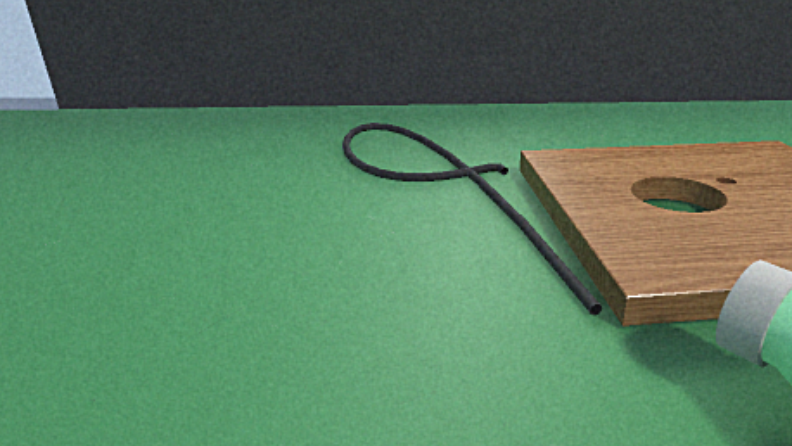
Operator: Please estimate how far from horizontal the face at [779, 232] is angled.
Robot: About 0°.
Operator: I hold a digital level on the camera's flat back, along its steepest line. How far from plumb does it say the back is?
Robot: About 25°.
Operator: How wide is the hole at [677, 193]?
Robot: About 5 cm.
